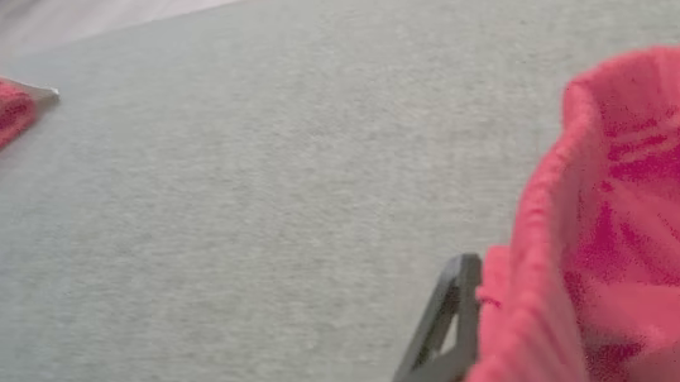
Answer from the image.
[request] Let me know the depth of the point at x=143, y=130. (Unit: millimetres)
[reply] It's about 274 mm away.
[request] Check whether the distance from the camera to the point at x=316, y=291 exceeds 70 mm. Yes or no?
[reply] Yes
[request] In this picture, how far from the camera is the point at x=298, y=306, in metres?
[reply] Roughly 0.165 m.
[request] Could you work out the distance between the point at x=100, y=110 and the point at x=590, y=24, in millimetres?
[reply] roughly 217 mm
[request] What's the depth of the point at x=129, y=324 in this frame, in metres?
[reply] Its depth is about 0.188 m.
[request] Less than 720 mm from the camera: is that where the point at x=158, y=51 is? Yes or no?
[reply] Yes
